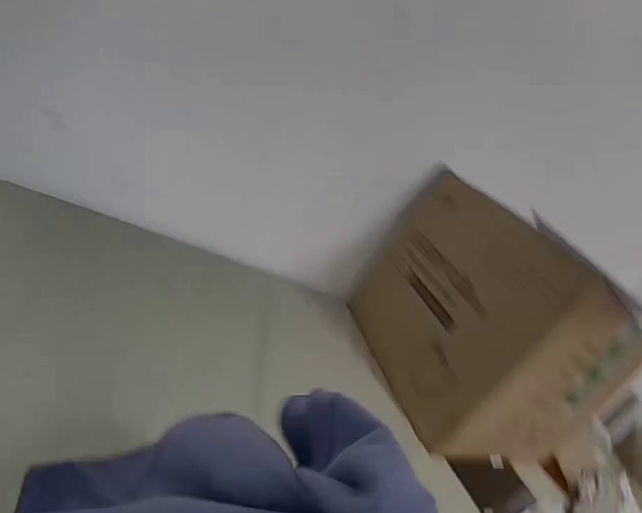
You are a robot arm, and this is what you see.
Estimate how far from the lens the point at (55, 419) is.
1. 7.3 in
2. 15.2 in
2
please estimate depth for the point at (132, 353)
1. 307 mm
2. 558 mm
2
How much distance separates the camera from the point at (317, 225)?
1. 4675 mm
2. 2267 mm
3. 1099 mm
3
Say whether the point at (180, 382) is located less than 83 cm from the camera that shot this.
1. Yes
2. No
1
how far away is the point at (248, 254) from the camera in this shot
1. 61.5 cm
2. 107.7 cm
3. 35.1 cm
2
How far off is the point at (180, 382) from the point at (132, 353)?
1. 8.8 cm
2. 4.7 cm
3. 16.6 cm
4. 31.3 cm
1
